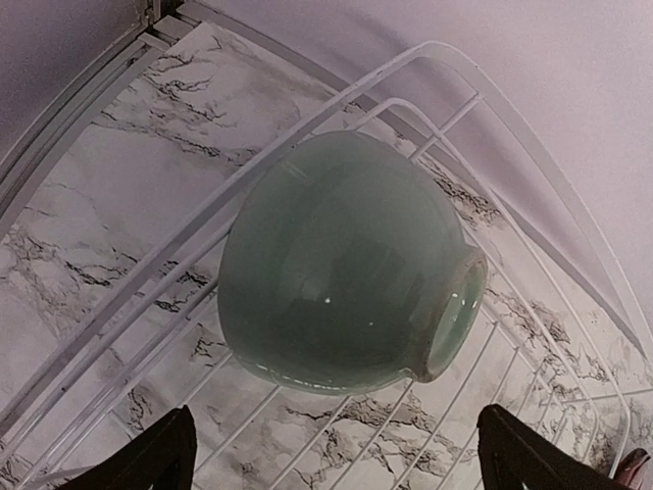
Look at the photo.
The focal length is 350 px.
The camera sees the spot at pixel column 172, row 196 at a depth of 19 centimeters.
The camera sees the spot at pixel column 389, row 234 at a depth of 11 centimeters.
The camera sees the spot at pixel column 467, row 247 at a depth of 11 centimeters.
The camera sees the spot at pixel column 378, row 287 at a depth of 10 centimeters.
The camera sees the spot at pixel column 277, row 343 at a depth of 11 centimeters.
The camera sees the spot at pixel column 390, row 107 at a depth of 26 centimeters.
